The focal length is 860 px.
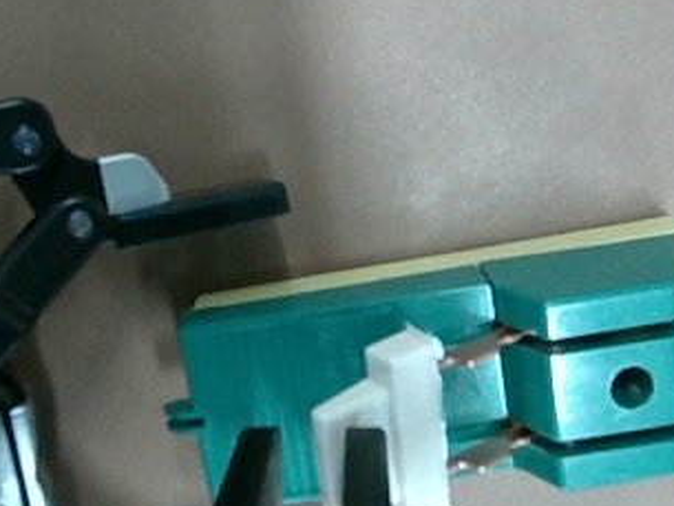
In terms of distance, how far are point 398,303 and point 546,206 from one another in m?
0.052

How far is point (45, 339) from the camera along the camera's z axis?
0.701ft

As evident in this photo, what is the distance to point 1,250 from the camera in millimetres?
208

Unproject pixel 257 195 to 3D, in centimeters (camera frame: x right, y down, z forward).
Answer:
(-1.7, -1.3, 18.5)

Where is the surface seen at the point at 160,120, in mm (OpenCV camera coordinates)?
(-42, -32, 204)

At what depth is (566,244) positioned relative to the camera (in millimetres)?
202

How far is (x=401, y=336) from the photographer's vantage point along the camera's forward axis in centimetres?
17.7

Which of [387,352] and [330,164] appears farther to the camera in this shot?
[330,164]

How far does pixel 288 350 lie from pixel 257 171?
0.047 meters

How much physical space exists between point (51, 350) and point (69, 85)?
6.5 centimetres

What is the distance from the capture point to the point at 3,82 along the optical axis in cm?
20.2

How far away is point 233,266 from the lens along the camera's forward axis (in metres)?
0.211

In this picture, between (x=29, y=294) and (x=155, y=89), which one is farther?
(x=155, y=89)

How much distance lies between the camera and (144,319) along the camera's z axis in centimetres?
21.3

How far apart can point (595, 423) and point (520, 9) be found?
0.097 meters

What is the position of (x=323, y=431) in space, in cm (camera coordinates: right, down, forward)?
(-0.2, 3.3, 16.3)

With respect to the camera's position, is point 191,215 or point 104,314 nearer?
point 191,215

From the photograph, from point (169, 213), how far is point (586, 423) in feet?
0.311

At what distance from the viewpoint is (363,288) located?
195mm

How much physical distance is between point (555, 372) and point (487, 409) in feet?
0.069

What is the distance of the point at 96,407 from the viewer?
0.217m
